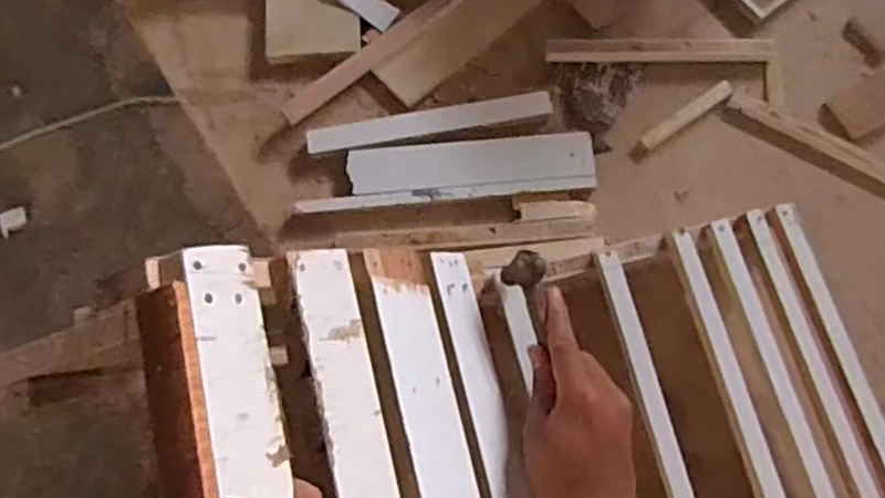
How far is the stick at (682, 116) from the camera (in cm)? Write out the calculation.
Edges: (630, 155), (732, 85)
Actual span ≈ 13.2 cm
Apparent span = √((732 − 630)² + (155 − 85)²) = 124 px
Focal length ≈ 710 px
Distance from the camera = focal length × actual span ÷ apparent span = 710 × 13.2 ÷ 124 = 75.6 cm
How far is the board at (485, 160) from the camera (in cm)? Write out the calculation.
Edges: (346, 168), (594, 159)
Actual span ≈ 25.3 cm
Apparent span = √((594 − 346)² + (168 − 159)²) = 248 px
Distance from the camera = focal length × actual span ÷ apparent span = 710 × 25.3 ÷ 248 = 72.4 cm
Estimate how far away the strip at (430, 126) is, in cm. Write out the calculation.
Edges: (306, 144), (552, 103)
Actual span ≈ 25.2 cm
Apparent span = √((552 − 306)² + (144 − 103)²) = 249 px
Distance from the camera = focal length × actual span ÷ apparent span = 710 × 25.2 ÷ 249 = 71.9 cm
